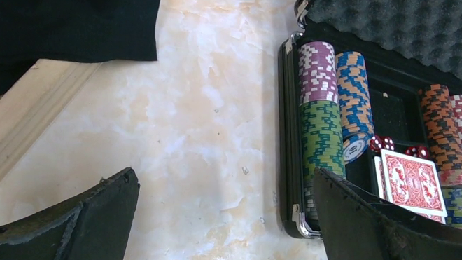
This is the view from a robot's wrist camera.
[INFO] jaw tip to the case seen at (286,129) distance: 15.7 cm
